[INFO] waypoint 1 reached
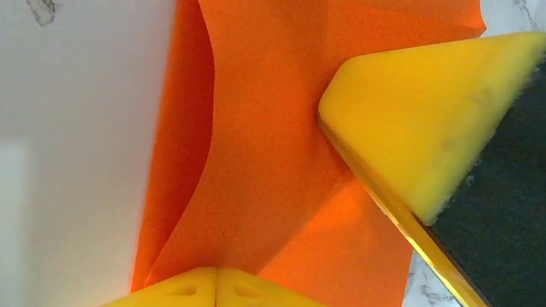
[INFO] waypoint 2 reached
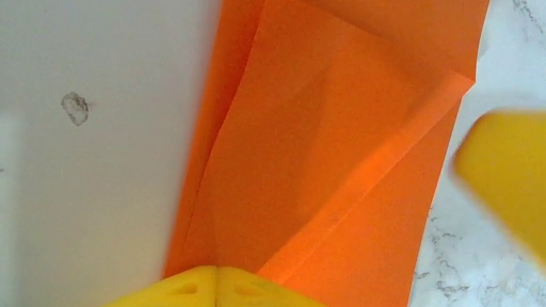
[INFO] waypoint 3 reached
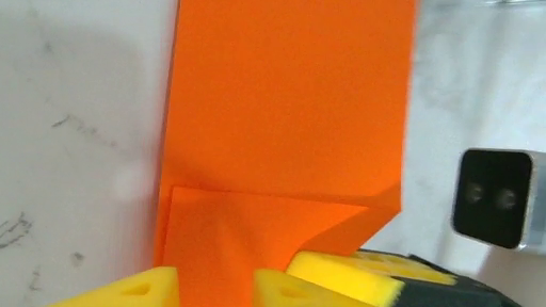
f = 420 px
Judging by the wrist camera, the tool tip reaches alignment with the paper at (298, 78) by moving up.
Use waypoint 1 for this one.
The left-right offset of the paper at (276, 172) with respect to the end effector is 1.3 centimeters right.
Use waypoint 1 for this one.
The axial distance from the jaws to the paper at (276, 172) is 1.2 centimeters.
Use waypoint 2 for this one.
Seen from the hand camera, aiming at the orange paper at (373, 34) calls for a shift up.
